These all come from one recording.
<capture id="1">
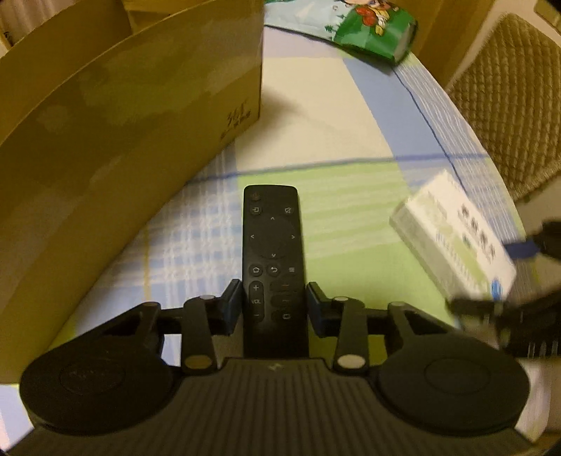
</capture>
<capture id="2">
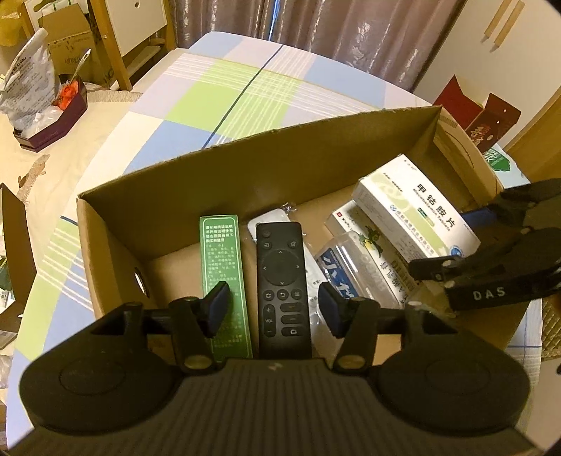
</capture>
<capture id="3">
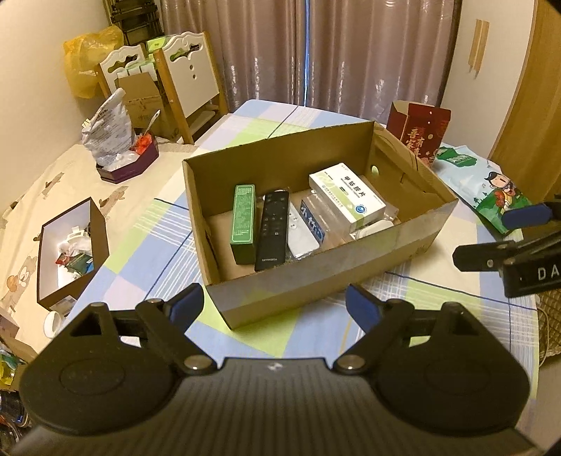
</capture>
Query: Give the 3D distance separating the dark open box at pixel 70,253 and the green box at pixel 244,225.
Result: 777 mm
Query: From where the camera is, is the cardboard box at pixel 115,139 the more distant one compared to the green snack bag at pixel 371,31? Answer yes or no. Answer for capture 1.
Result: no
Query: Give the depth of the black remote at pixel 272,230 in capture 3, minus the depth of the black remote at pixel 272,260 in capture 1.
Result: 216 mm
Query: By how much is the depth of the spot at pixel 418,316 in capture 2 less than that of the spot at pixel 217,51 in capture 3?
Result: 1355 mm
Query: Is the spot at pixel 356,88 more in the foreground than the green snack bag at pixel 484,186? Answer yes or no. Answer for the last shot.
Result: no
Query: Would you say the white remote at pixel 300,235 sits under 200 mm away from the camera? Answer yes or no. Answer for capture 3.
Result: no
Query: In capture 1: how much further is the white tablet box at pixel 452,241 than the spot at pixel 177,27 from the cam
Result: 68 mm
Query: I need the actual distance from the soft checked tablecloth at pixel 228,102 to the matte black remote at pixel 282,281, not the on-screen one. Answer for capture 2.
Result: 265 mm
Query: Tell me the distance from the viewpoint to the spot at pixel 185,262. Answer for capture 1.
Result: 172 mm
